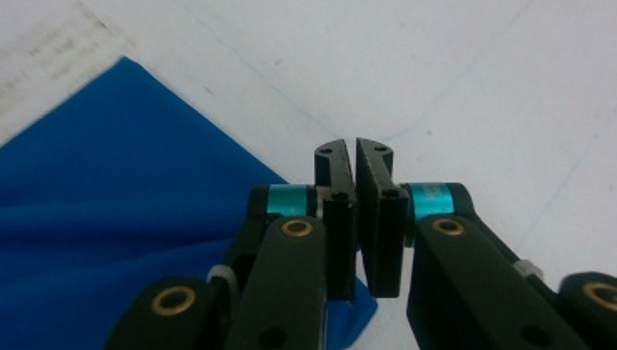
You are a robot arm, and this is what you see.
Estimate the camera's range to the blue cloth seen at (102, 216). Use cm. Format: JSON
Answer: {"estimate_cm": 15.3}
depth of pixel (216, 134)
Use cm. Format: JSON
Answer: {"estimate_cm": 17.6}
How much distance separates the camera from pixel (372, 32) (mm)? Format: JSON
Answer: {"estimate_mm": 204}
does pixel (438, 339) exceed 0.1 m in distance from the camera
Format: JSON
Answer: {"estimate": false}
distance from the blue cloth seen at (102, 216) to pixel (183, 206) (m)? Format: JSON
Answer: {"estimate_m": 0.032}
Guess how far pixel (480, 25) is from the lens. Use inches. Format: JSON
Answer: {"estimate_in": 8.2}
